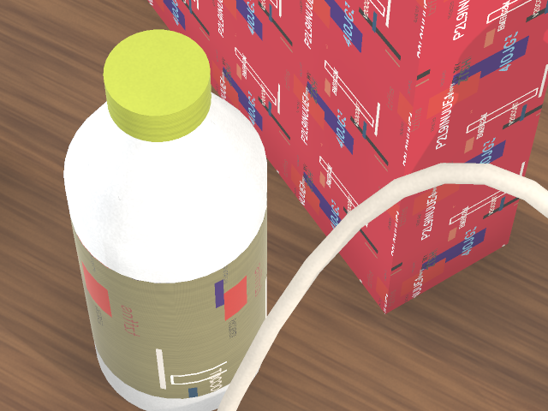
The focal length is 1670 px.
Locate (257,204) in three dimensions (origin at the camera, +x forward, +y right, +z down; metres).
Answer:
(0.503, -0.005, 0.000)

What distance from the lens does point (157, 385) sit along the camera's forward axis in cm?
57.1

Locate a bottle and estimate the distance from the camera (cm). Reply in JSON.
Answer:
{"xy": [169, 226], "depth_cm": 48.9}

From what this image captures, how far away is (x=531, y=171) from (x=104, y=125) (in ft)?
0.72

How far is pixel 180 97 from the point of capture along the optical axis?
46.3 cm

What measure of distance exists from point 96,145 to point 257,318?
0.342 feet

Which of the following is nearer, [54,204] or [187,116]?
[187,116]

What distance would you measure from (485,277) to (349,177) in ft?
0.26

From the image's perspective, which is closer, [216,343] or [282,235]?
[216,343]

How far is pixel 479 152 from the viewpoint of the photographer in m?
0.55

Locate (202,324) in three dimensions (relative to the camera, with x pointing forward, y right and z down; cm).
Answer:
(53.5, -2.3, 3.8)

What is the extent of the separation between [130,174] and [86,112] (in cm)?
18.2

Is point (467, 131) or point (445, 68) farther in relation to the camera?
point (467, 131)

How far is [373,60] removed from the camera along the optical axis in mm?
508

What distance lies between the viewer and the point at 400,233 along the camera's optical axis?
0.56 meters

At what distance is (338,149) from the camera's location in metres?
0.57

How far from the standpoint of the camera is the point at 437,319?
0.61 m

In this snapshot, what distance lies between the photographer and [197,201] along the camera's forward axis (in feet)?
1.60
